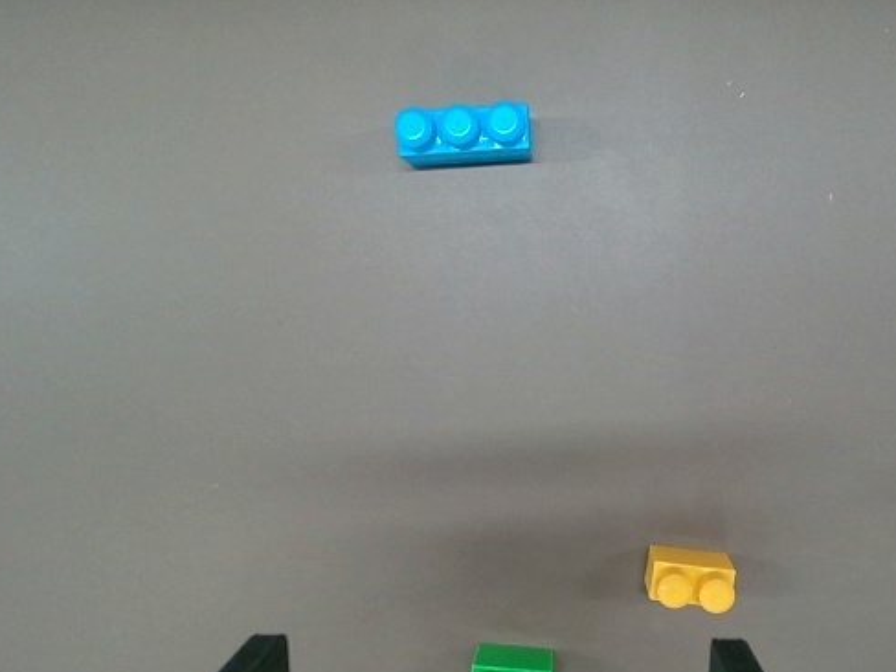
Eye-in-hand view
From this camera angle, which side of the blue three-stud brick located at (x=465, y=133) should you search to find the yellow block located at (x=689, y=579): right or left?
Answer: right
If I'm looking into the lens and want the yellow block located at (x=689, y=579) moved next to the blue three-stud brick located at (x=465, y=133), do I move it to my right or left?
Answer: right
